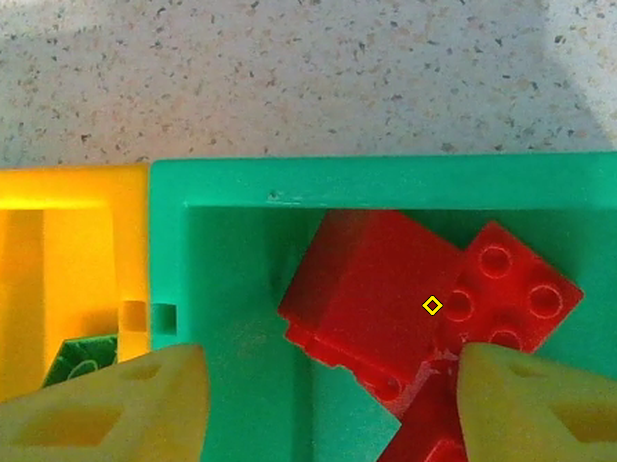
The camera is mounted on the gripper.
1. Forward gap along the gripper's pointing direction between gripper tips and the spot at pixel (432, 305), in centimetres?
4.4 cm in the pointing direction.
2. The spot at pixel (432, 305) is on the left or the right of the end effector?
Right, no doubt.
